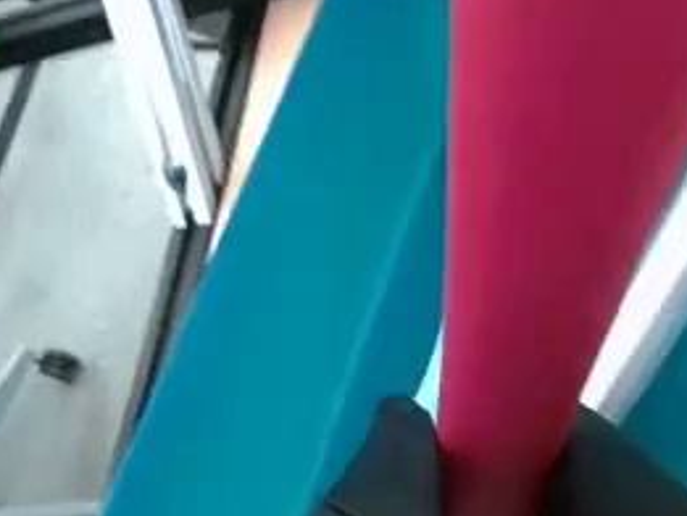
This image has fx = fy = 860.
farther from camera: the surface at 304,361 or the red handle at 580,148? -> surface at 304,361
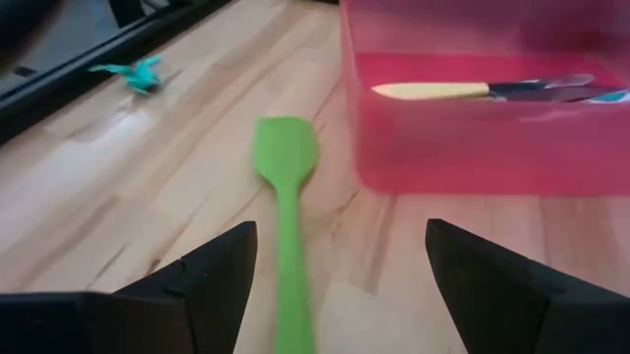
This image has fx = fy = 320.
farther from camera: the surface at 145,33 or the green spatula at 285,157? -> surface at 145,33
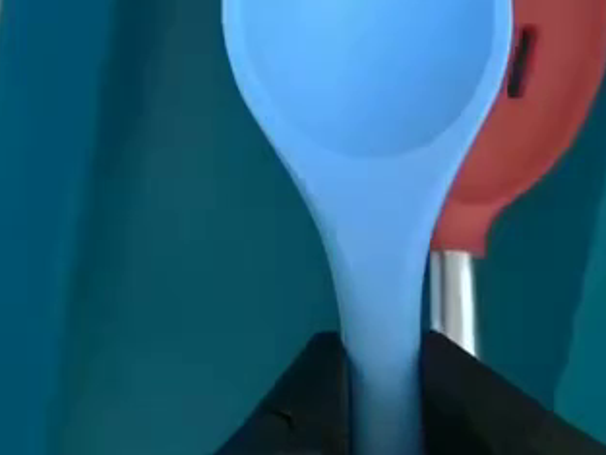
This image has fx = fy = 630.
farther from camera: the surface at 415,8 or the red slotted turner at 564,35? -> red slotted turner at 564,35
